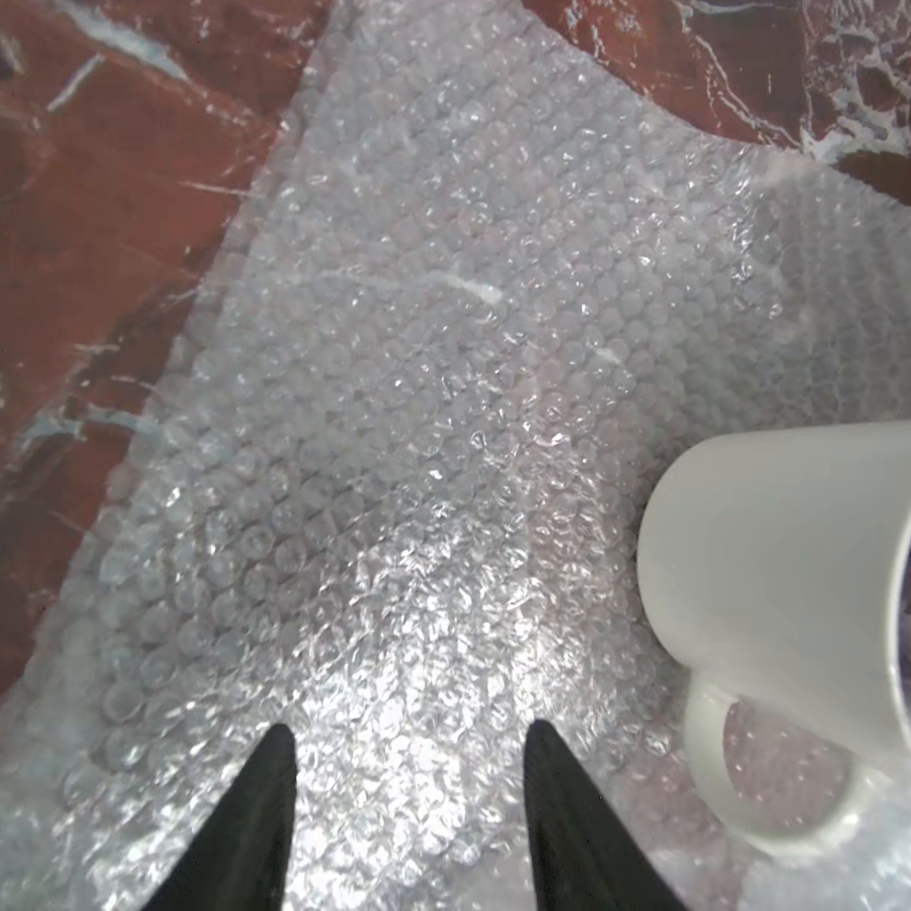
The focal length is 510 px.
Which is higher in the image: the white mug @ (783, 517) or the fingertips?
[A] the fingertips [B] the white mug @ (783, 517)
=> [B]
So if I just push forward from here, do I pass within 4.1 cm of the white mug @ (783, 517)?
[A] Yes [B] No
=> [B]
